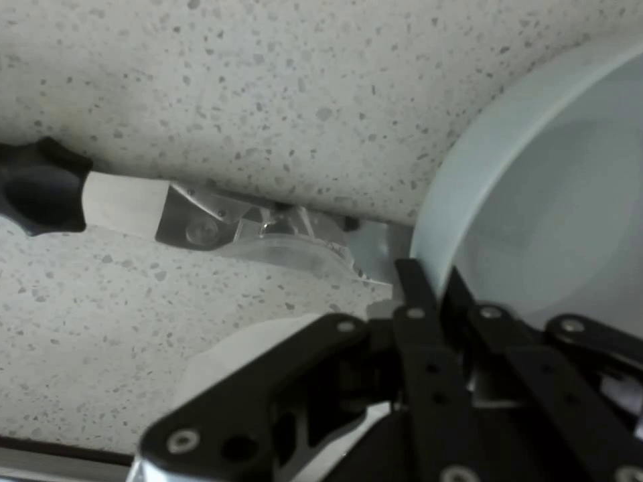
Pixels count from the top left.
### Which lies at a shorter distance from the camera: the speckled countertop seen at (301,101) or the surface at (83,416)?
The nearer one is the speckled countertop seen at (301,101).

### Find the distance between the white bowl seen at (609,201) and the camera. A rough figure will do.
8 inches, roughly.

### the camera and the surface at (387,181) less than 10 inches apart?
yes

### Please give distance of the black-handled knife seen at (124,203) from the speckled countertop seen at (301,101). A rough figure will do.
Roughly 3 inches.

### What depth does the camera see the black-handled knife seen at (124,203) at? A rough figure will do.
7 inches, roughly.

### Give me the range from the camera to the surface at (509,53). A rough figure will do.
7 inches.

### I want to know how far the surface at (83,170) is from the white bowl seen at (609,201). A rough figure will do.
Somewhere around 8 inches.

